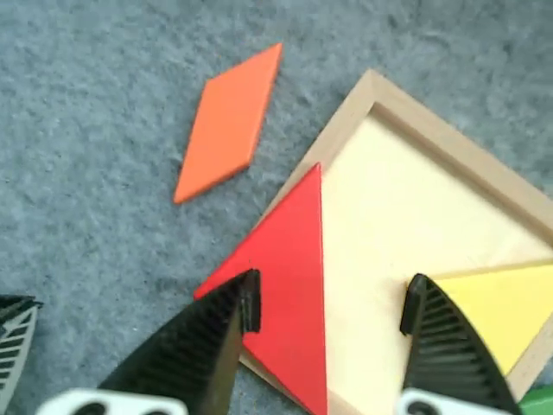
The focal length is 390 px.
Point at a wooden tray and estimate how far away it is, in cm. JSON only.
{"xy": [389, 97], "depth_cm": 15.2}
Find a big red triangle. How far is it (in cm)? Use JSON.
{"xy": [289, 268], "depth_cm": 14.0}
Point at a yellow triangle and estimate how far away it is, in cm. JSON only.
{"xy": [497, 311], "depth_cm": 14.9}
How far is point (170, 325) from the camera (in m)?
0.09
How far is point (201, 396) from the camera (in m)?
0.08
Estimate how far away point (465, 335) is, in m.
0.09
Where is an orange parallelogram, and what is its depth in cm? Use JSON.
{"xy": [229, 121], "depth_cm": 15.3}
